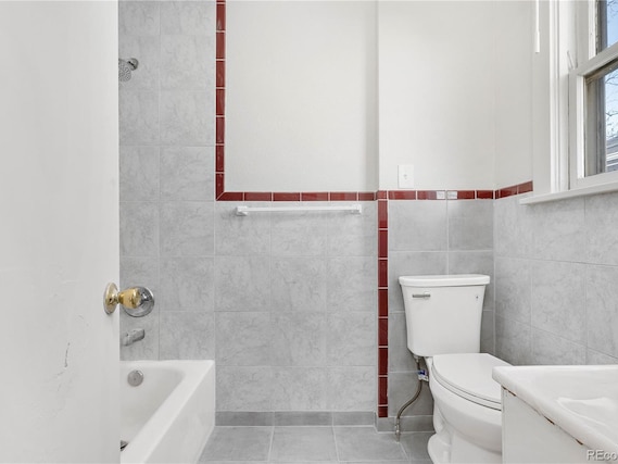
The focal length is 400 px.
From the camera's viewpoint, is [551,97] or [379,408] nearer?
[551,97]

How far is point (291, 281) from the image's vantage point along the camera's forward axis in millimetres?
2094

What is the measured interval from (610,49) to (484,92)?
711 mm

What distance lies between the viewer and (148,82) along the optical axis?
2.09m

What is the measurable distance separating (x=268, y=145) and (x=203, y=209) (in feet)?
1.59

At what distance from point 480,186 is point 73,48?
1948mm

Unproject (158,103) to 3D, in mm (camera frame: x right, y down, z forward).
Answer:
(-796, -676, 2097)

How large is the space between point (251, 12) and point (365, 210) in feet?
3.98

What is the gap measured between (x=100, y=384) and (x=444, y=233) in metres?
1.75

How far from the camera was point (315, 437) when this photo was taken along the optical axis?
1.96 metres

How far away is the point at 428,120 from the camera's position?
2075 mm

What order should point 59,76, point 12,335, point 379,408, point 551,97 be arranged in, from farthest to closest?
1. point 379,408
2. point 551,97
3. point 59,76
4. point 12,335

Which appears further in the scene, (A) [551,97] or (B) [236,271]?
(B) [236,271]

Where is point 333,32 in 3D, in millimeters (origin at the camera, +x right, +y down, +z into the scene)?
(133, -1067, 2121)

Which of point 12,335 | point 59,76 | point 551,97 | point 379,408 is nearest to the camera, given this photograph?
point 12,335

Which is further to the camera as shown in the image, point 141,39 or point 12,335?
point 141,39

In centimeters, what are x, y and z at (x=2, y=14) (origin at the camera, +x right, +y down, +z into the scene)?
(-34, -24, 44)

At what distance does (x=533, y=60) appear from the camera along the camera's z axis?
1737mm

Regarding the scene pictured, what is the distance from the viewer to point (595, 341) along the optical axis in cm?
135

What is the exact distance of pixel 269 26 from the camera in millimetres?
2116

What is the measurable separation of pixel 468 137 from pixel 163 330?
1.90 meters

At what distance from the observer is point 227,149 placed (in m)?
2.12

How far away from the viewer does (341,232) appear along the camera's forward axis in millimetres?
2101
